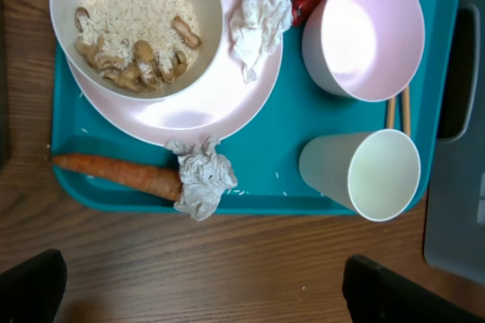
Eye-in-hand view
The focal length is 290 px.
<question>Shift needed to aim at the bowl near (363, 36), excluding any forward motion? No need to be exact. Write numbers in words.</question>
<answer>seventeen centimetres to the right / six centimetres up</answer>
<question>What forward distance along the tool axis separates the fingertips from the bowl near (363, 36)? No need to be exact. Write numbers in words.</question>
<answer>twenty-seven centimetres</answer>
